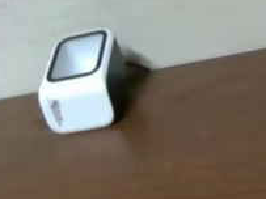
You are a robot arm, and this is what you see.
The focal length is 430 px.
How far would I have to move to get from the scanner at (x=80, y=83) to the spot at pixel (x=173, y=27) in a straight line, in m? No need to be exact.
0.16 m.
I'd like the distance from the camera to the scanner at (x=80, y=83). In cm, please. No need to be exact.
51 cm.
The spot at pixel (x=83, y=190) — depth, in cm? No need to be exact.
43 cm.
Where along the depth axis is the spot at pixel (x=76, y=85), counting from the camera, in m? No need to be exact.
0.51 m.
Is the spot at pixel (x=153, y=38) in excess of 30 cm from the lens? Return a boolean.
True
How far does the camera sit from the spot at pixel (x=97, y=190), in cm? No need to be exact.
42 cm.
